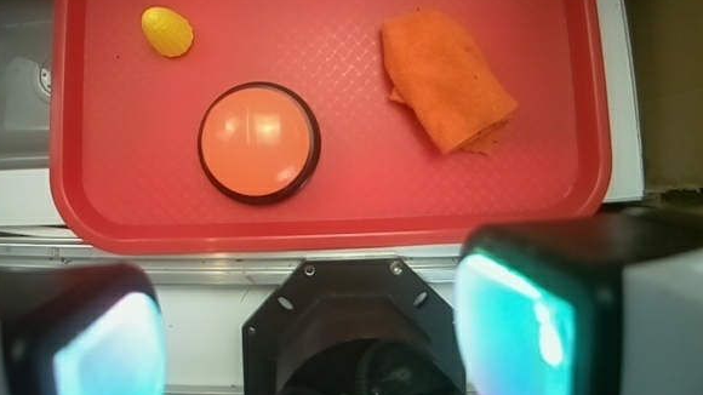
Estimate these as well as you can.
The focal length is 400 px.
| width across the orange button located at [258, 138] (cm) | 8 |
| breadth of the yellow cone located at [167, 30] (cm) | 4 |
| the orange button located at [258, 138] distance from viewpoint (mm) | 265 |
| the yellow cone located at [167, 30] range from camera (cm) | 28 |
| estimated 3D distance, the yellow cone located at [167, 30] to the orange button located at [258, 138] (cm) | 10 |
